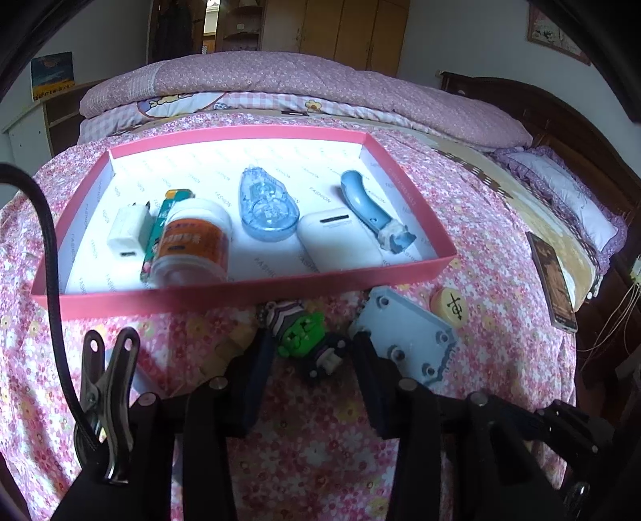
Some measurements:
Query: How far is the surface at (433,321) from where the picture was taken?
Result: 0.142 meters from the camera.
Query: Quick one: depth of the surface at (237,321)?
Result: The camera is 0.126 meters from the surface at (237,321).
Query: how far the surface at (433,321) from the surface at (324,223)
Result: Somewhere around 0.094 meters.
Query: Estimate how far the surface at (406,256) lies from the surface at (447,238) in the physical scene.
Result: 0.034 meters
